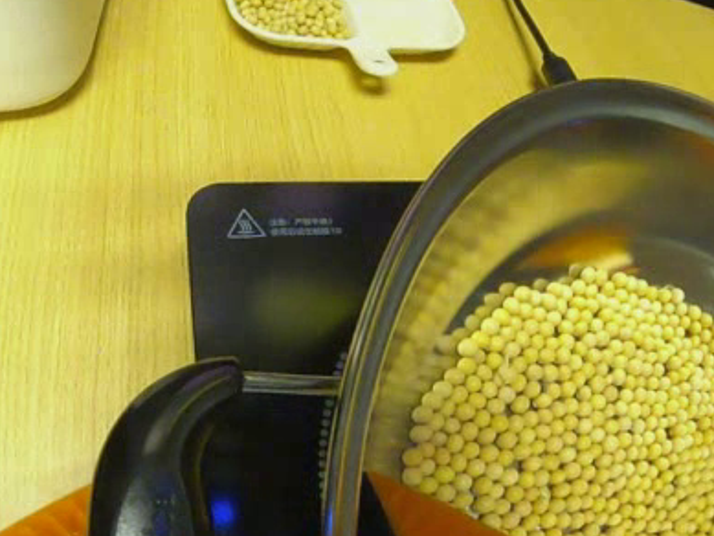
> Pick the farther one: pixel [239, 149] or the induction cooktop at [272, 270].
Pixel [239, 149]
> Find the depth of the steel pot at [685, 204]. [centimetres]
22.5 centimetres
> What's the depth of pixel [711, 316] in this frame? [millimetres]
241 millimetres
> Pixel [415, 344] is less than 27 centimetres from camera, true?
Yes
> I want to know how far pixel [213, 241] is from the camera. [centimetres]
21.0 centimetres
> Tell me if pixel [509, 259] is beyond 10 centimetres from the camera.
Yes
